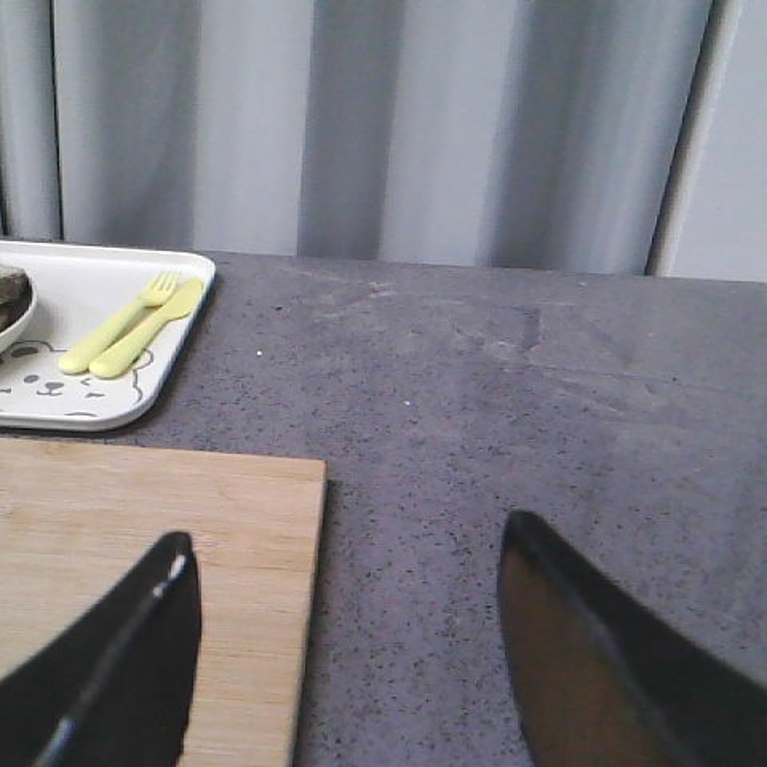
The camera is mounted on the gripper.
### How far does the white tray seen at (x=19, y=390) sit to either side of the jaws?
Left by 20.9 centimeters

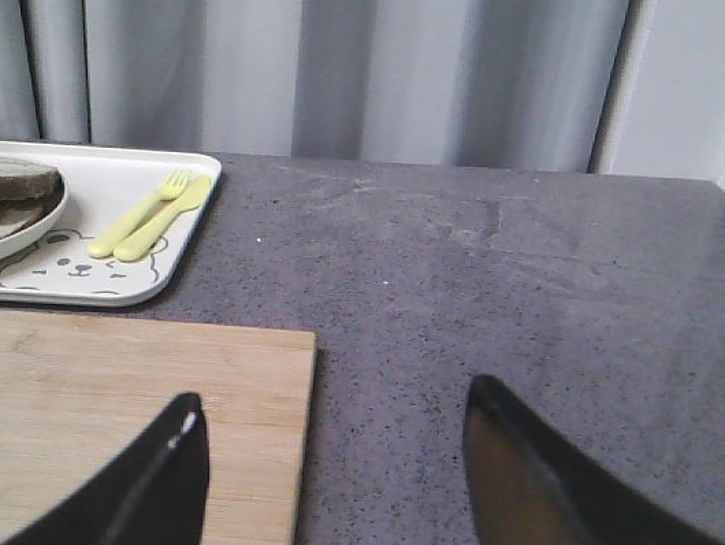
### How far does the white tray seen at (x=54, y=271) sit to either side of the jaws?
Left by 20.9 centimeters

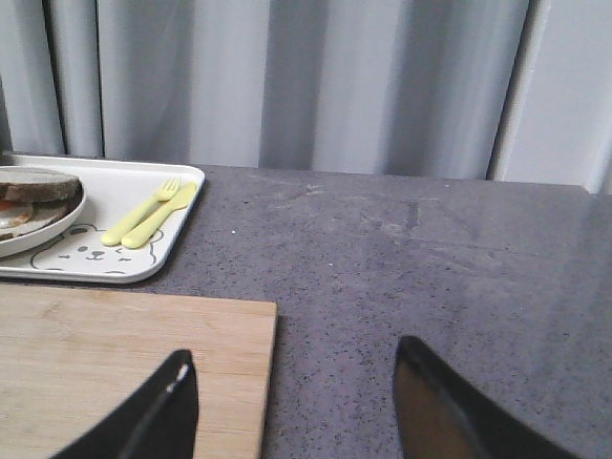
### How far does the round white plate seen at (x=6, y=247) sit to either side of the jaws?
Left by 26.6 centimeters

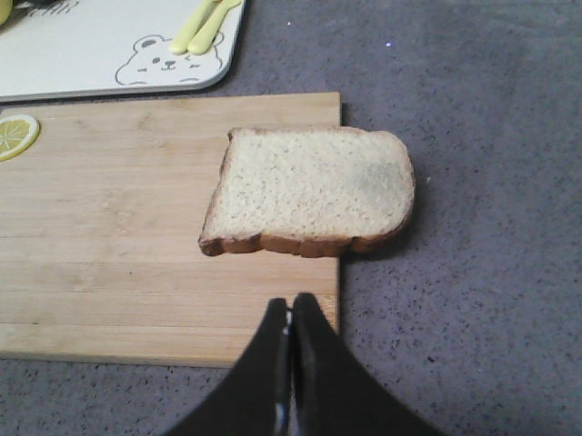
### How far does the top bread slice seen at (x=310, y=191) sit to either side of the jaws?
Right by 1.1 centimeters

